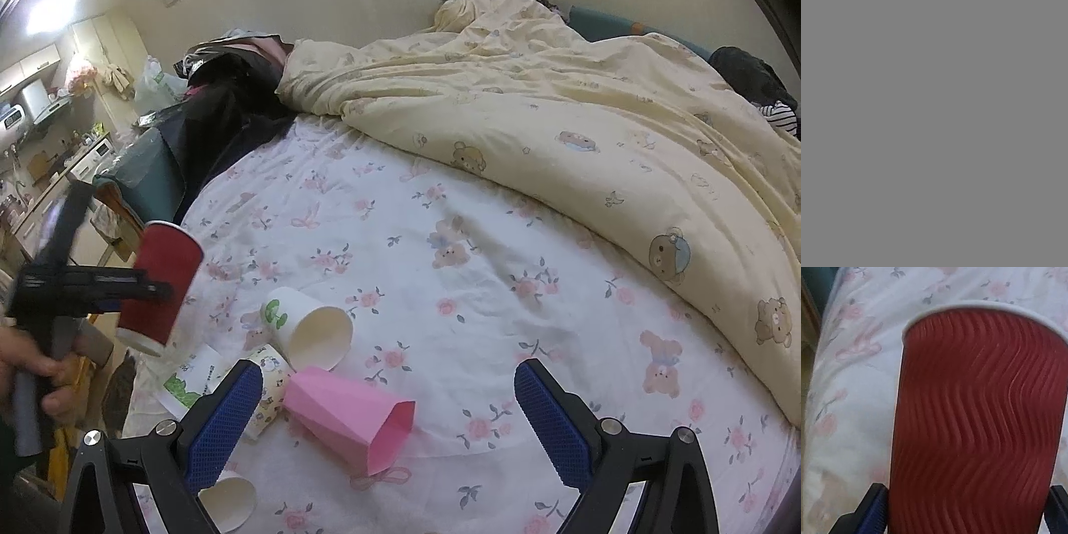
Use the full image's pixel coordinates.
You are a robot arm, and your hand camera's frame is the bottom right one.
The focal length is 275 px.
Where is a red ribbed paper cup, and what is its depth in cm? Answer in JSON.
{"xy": [978, 454], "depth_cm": 9.0}
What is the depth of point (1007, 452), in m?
0.091
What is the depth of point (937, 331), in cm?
9.5
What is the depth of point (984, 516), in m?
0.089
